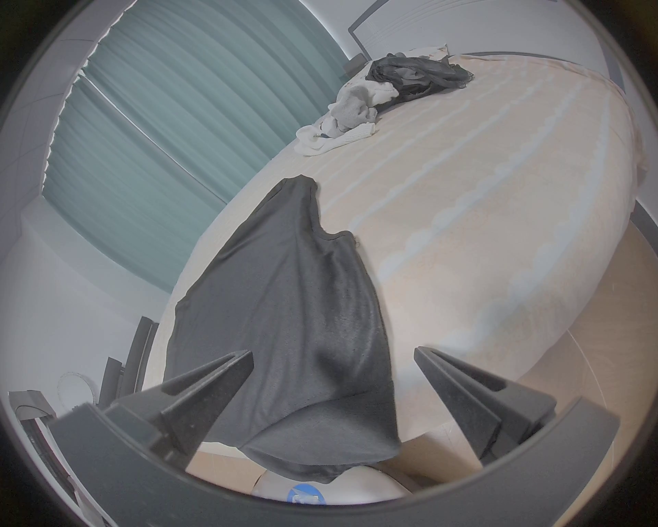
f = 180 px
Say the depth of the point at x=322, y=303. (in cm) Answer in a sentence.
The camera is separated from the point at x=322, y=303 by 16.4 cm.
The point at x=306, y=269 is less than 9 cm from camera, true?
Nope.
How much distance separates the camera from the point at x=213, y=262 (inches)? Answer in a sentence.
The point at x=213, y=262 sits 17.0 in from the camera.
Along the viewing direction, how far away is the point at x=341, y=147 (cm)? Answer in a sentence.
From where the picture was taken, the point at x=341, y=147 is about 37.0 cm away.
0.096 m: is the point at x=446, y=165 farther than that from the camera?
Yep.
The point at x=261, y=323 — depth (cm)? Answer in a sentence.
The z-distance from the camera to the point at x=261, y=323 is 20.6 cm.
